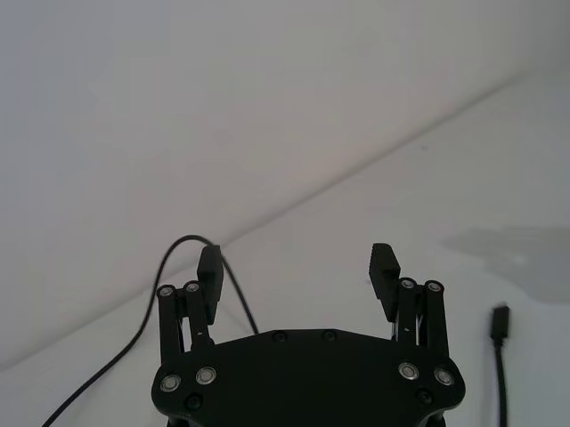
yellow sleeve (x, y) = no yellow sleeve in view
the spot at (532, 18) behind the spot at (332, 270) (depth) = 30 cm
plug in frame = true
